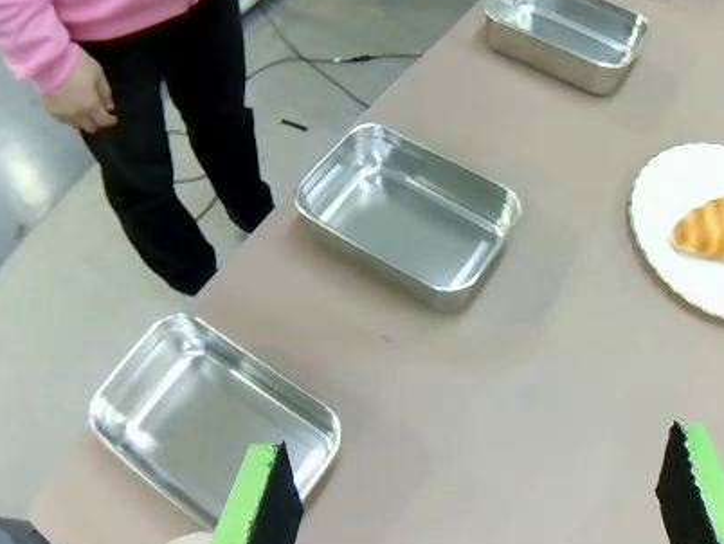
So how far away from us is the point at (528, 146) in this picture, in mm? about 674mm
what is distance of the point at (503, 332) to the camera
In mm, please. about 564mm
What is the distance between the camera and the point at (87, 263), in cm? about 170.1cm
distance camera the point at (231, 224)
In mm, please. about 1754mm
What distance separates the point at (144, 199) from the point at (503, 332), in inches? about 34.9in
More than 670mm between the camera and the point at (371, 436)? no
